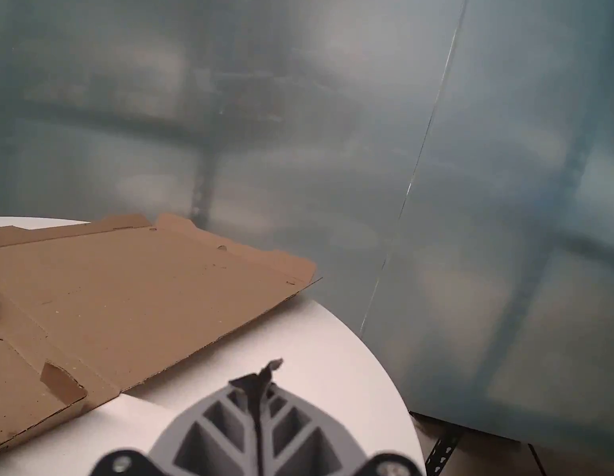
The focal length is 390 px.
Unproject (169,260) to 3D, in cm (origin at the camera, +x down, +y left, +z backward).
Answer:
(3.6, 24.2, -66.6)

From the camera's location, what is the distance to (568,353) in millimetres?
833

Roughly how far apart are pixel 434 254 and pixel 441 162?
0.607 ft

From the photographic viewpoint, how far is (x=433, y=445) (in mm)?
1085

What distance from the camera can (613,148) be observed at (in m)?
0.73

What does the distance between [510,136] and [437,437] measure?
33.01 inches

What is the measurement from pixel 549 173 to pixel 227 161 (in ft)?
2.13

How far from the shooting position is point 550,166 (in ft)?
2.49

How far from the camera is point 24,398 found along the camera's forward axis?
0.937ft

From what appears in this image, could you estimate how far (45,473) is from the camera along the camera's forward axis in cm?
22.9

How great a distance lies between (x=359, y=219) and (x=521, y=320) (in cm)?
41.5

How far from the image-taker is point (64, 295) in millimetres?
469

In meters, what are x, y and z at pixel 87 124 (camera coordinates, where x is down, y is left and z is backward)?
(-0.281, 0.517, -0.867)

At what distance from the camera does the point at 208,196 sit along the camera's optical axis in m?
0.87

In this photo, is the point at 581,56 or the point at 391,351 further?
the point at 391,351

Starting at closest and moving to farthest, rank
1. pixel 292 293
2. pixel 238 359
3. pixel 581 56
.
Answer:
pixel 238 359
pixel 292 293
pixel 581 56

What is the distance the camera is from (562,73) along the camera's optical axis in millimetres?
719

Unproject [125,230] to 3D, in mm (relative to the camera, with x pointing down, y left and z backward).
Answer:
(-22, 375, -766)

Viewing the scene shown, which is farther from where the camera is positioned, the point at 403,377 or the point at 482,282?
the point at 403,377

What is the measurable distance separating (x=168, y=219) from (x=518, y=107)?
0.74 meters

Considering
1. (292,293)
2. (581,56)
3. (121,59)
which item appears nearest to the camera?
(292,293)

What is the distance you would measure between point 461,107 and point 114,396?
0.76 metres

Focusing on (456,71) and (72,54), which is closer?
(456,71)
